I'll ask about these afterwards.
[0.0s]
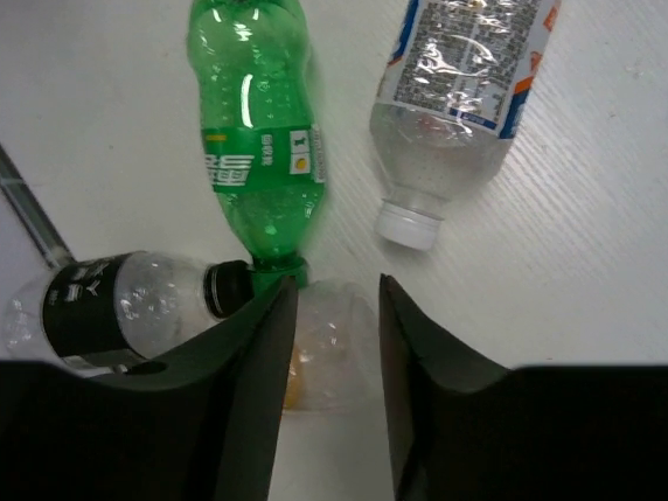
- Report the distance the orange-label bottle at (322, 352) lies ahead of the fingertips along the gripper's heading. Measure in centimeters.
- ~1.4 cm
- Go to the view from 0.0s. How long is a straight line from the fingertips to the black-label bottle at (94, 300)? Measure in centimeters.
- ~15.5 cm
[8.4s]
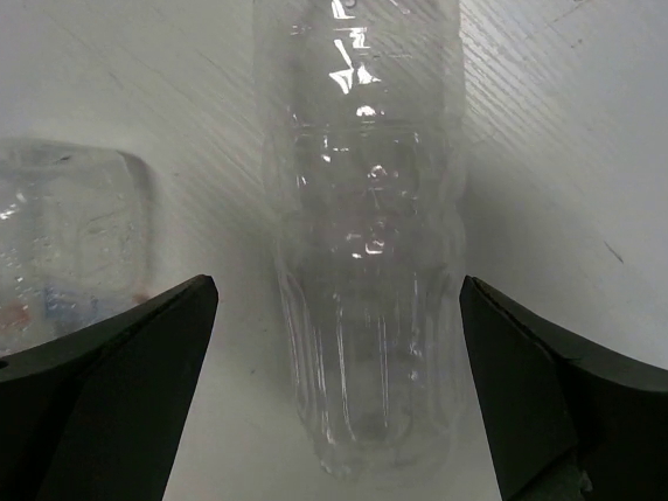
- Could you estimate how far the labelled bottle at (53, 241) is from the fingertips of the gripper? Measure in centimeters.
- ~14.8 cm
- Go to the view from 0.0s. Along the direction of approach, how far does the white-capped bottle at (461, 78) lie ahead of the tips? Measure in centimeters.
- ~9.1 cm
